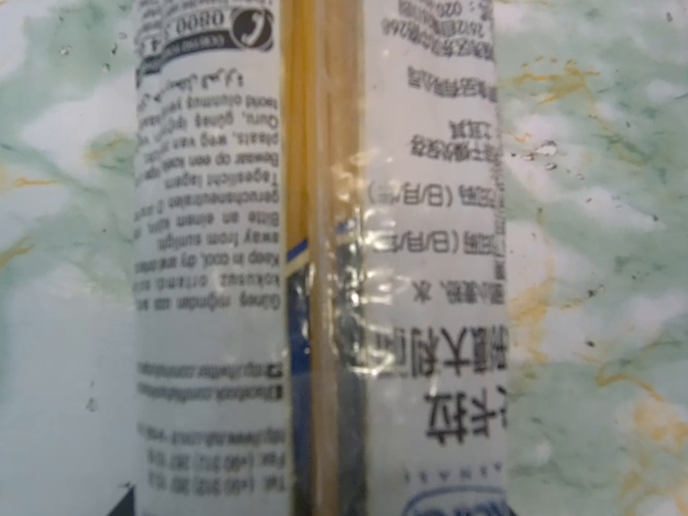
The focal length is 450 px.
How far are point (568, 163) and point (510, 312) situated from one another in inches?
1.56

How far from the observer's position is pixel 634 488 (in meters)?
0.114

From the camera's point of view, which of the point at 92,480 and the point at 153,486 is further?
the point at 92,480

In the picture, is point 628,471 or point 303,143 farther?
point 628,471

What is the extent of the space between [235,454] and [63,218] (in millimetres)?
70

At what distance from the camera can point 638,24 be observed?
12.7cm

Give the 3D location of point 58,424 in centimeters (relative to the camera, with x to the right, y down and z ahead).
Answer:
(-6.3, 3.4, 9.6)

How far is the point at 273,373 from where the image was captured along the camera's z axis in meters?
0.068

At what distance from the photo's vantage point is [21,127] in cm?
10.0

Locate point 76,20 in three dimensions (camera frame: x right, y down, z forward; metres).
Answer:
(-0.067, -0.056, 0.104)

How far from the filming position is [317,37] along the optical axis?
74 mm

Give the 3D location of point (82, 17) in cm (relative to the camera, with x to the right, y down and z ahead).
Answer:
(-6.6, -5.6, 10.5)

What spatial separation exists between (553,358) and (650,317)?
2.7 cm

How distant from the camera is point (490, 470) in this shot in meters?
0.075

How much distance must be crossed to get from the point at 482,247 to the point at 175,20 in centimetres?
6.4

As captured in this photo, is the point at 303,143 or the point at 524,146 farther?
the point at 524,146

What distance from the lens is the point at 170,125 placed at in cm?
7.2

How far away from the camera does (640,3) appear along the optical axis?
0.128m

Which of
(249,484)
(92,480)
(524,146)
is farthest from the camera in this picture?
(524,146)

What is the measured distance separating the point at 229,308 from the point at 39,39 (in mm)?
89

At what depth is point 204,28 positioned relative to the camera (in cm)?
7.2

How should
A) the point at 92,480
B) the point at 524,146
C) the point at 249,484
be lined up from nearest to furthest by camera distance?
1. the point at 249,484
2. the point at 92,480
3. the point at 524,146

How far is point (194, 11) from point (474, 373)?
73 mm
